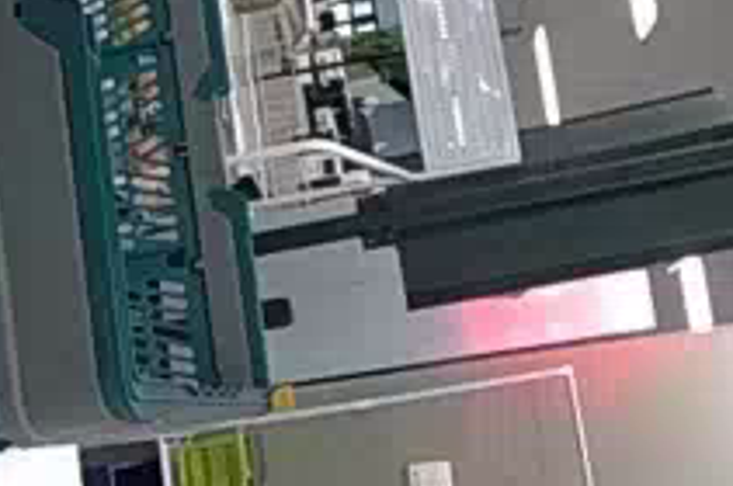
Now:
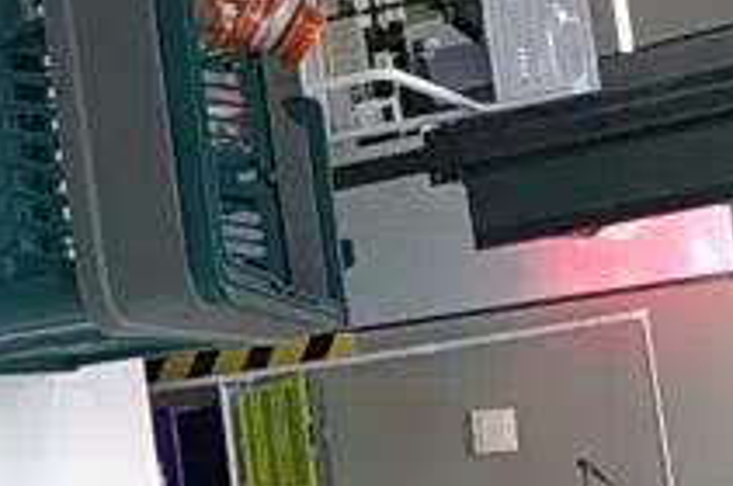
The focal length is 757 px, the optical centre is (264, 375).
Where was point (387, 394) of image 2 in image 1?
[326, 447]
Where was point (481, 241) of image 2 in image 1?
[412, 301]
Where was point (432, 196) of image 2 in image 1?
[367, 257]
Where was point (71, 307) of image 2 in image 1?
out of view
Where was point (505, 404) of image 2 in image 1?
[440, 457]
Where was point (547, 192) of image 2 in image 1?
[473, 257]
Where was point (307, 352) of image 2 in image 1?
hidden
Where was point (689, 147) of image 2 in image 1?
[603, 217]
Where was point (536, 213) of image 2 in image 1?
[464, 277]
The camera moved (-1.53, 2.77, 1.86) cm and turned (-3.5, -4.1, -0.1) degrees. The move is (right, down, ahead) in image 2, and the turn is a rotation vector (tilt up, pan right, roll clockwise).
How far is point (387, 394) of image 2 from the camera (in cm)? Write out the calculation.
Match in image 1: (326, 447)
Lens distortion: small
With the camera's turn undone = (326, 447) rotated by (3.5, 4.1, 0.1) degrees = (381, 401)
Disparity in y = 401 - 394 = 7 px, too small to triangulate
Depth by eye ≈ 231.3 cm
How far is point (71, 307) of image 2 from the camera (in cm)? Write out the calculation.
Match in image 1: out of view, so can't triangulate
Depth by eye ≈ 30.2 cm
